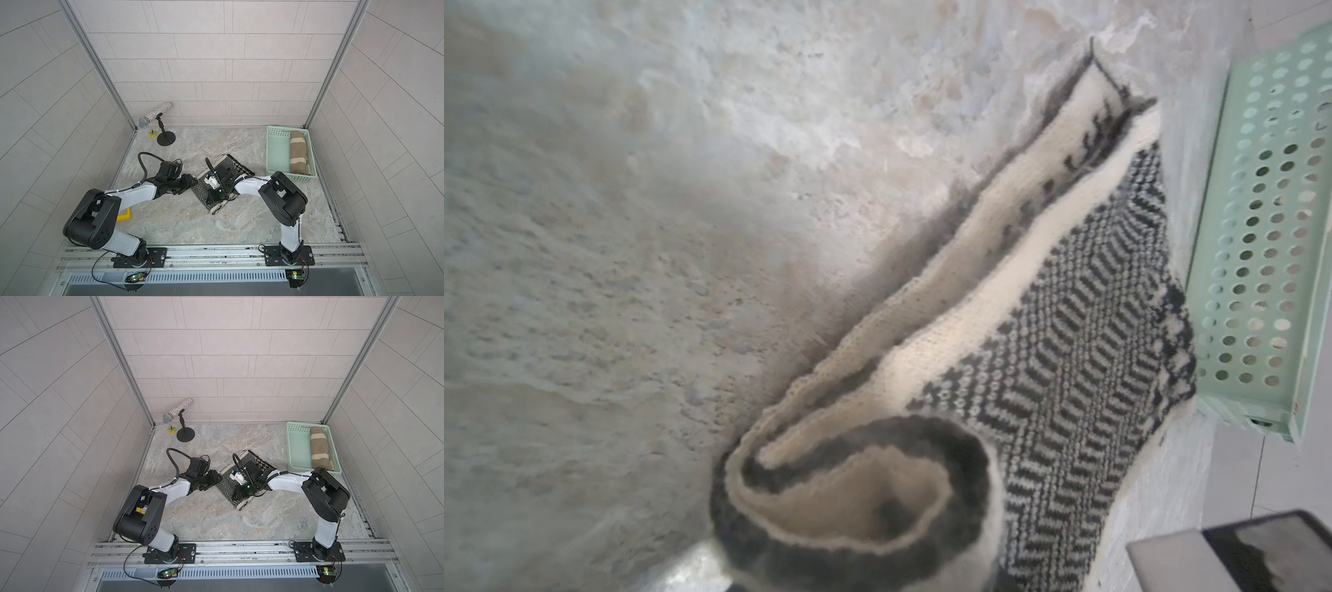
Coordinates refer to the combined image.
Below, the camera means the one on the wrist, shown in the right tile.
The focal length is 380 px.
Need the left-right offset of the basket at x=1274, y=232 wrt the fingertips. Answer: right: 13.3 inches
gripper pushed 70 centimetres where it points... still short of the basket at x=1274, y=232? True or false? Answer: false
